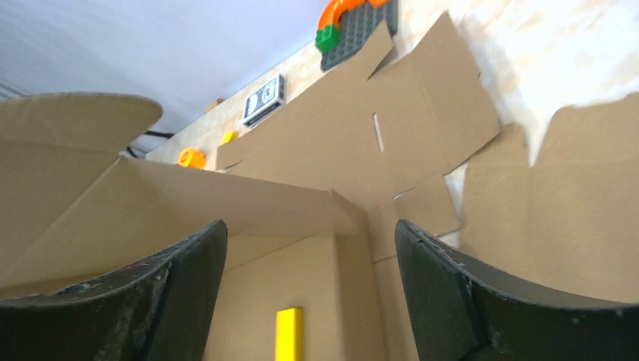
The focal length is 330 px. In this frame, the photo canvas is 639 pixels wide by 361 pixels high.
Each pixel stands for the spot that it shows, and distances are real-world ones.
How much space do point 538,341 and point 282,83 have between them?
0.558m

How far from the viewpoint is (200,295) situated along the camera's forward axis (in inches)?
4.65

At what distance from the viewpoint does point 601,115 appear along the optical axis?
235 millimetres

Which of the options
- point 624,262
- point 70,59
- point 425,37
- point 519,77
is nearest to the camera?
point 624,262

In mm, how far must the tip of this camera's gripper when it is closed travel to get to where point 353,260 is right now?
145

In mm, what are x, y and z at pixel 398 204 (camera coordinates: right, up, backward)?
(77, -21, -318)

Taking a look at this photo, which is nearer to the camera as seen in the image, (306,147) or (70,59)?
(306,147)

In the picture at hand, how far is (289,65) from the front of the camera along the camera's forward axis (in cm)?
59.6

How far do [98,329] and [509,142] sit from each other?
29.7 centimetres

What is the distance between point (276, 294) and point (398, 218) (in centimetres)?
16.9

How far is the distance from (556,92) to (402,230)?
0.220 metres

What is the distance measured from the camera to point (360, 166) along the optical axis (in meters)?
0.372

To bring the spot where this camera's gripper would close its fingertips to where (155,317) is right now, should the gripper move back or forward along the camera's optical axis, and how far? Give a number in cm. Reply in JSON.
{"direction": "back", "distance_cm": 6.3}

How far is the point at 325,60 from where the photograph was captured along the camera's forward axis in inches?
19.69

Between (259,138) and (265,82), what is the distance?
0.146m

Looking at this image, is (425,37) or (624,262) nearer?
(624,262)

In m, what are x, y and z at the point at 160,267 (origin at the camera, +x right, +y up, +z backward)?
(-0.044, -0.023, -0.090)

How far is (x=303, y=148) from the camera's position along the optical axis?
1.498ft

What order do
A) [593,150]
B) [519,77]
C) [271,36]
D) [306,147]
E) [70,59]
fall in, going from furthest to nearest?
1. [70,59]
2. [271,36]
3. [306,147]
4. [519,77]
5. [593,150]

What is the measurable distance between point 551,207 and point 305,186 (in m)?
0.264

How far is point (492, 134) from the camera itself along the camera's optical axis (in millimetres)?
267

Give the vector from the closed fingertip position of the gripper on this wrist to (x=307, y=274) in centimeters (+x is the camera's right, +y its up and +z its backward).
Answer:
(-0.9, -7.9, -20.7)

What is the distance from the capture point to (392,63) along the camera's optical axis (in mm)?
411

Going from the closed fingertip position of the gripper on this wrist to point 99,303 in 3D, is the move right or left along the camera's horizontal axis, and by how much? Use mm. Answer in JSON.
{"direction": "left", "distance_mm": 39}

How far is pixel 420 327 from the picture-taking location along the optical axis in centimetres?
12.1

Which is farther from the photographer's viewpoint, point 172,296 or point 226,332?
point 226,332

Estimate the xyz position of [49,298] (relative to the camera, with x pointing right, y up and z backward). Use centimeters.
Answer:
(-5.3, -2.3, -6.3)
